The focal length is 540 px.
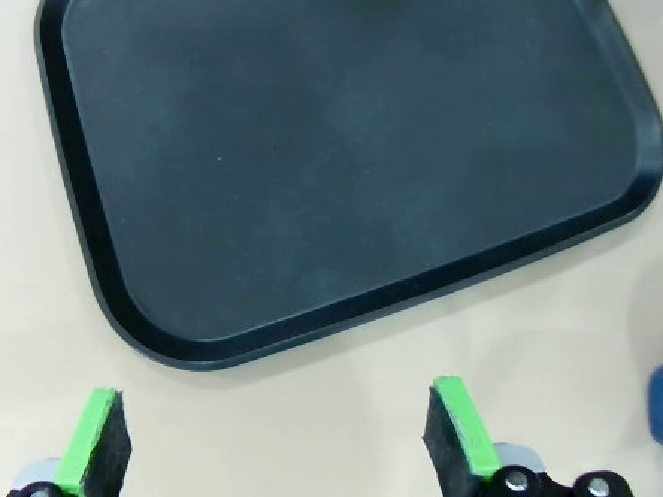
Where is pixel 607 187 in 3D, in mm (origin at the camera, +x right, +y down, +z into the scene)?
(165, -36, 294)

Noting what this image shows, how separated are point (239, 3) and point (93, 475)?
0.865 feet

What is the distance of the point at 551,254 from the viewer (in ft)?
0.909

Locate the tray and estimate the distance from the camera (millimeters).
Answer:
(353, 103), 286 millimeters

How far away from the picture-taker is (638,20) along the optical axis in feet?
1.019

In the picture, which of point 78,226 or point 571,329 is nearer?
point 78,226

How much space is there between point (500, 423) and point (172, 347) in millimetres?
183

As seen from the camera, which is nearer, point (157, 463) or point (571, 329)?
point (157, 463)

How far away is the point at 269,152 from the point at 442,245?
0.104 metres

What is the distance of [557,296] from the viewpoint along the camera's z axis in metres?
0.290

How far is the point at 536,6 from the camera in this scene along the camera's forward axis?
301mm

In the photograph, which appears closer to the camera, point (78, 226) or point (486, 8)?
point (78, 226)

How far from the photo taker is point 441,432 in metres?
0.121

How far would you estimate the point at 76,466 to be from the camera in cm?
10.4

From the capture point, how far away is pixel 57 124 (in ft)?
0.859

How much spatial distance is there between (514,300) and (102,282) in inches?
8.67

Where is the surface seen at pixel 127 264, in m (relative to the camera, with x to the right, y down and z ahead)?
(-0.107, 0.009, 0.270)

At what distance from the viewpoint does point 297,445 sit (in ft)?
0.897
